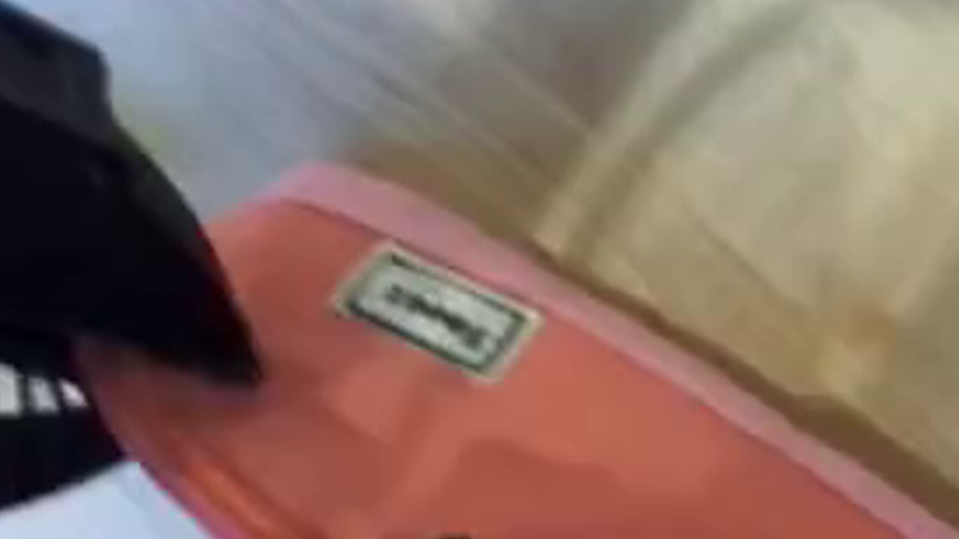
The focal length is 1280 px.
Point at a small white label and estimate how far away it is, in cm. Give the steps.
Position in the image: (421, 309)
Endpoints: (358, 274), (519, 350)
Span in the image = √((519 - 358)² + (350 - 274)²) = 178 px
Actual span ≈ 3.6 cm
Distance from the camera = focal length · actual span / span in the image = 1280 · 3.6 / 178 = 25.9 cm
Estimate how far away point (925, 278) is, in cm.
25.0
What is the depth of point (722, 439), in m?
0.236
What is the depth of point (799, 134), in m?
0.250
